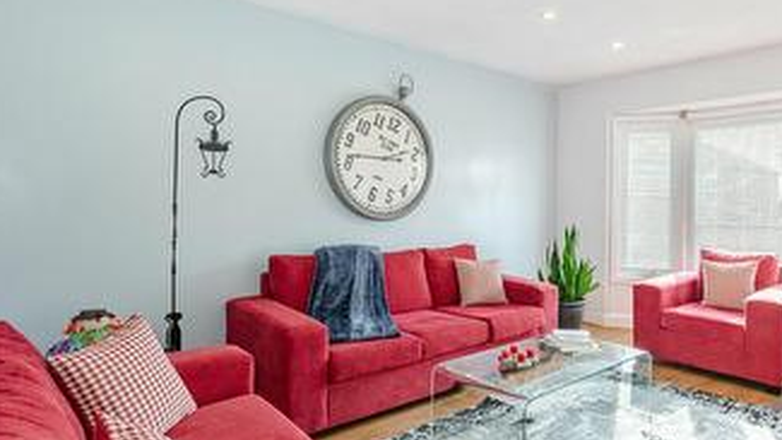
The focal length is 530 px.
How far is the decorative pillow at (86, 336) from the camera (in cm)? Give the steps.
Endpoints: (46, 356), (124, 317)
Real size ≈ 35.2 cm
Size in pixels = √((124 - 46)² + (356 - 317)²) = 87 px
Depth = focal length × real size / size in pixels = 530 × 35.2 / 87 = 214.4 cm
